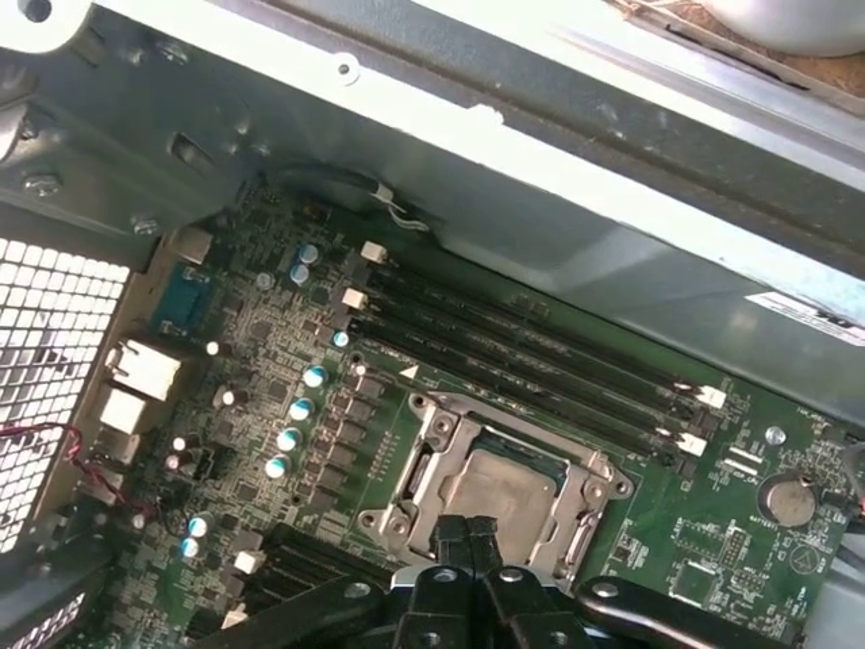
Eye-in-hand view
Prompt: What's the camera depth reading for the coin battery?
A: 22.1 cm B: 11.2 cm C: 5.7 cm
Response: A: 22.1 cm

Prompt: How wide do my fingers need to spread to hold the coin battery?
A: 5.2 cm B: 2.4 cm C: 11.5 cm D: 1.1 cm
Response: B: 2.4 cm

